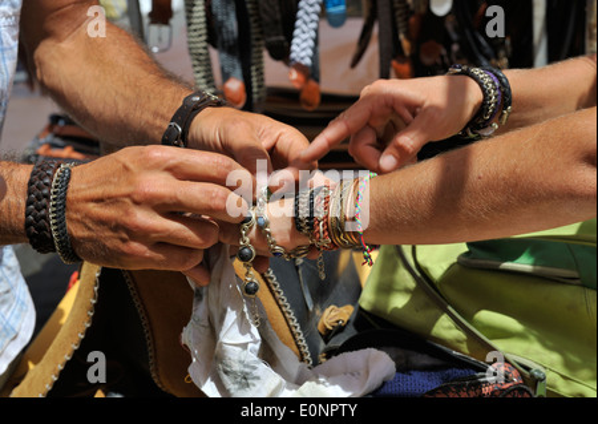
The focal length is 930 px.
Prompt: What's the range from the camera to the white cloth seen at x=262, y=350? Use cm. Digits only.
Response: 66.4

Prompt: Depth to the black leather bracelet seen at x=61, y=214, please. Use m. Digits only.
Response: 0.633

